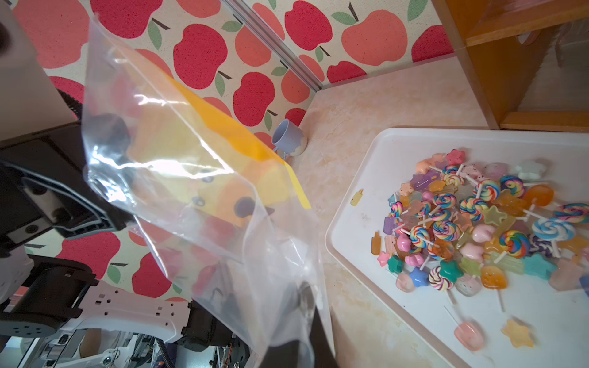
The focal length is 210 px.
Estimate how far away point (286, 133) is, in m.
0.633
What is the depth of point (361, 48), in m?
0.557
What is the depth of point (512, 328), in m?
0.205
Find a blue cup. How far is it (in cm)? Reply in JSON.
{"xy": [289, 139], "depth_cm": 64.4}
